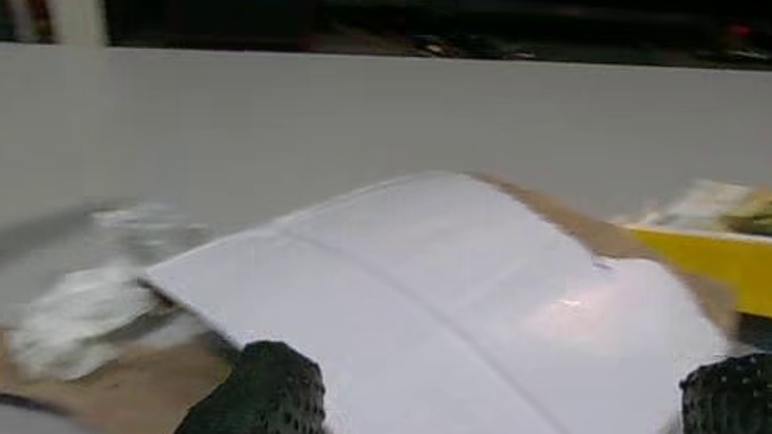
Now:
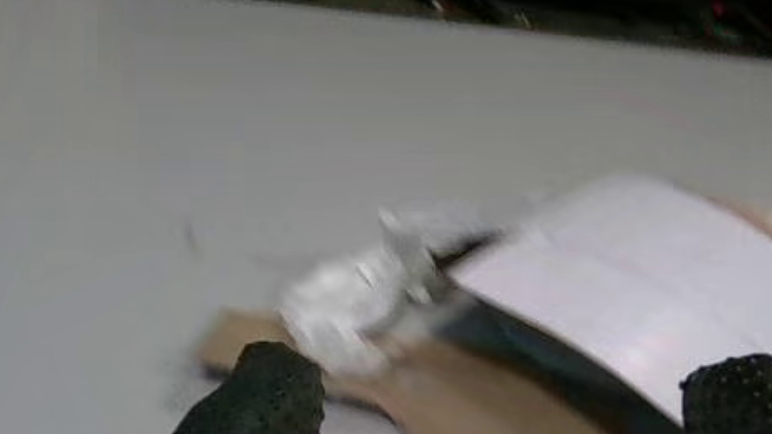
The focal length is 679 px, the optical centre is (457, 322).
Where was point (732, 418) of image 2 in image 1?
on the gripper
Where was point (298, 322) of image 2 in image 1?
[19, 329]
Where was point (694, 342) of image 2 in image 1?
[367, 325]
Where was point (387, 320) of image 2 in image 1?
[133, 324]
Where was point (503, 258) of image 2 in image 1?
[203, 250]
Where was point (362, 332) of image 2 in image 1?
[93, 337]
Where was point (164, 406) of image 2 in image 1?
out of view
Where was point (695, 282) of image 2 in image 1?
[413, 264]
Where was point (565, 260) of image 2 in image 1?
[275, 248]
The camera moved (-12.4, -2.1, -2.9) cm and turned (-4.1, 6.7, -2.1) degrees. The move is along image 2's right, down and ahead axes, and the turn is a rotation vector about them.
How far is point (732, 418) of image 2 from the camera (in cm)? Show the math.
Same point in image 1: it moves with the camera, so can't triangulate
Depth by eye: about 9.1 cm
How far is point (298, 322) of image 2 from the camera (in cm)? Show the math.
Same point in image 1: (19, 329)
Lens distortion: small
Corrected for the turn = (19, 329) rotated by (4.1, -6.7, 2.1) degrees = (-104, 260)
Shift in x = -104 - 298 = -402 px
Pixels from centre = -104 - 457 = -561 px
Depth = (focal length * move right - pixels from centre * move ahead) / shift = (679 * (-12.4) - (-561) * (-2.9)) / (-402) = (-8419.6 - 1626.9) / (-402) = -10046.5 / (-402) = 25.0 cm
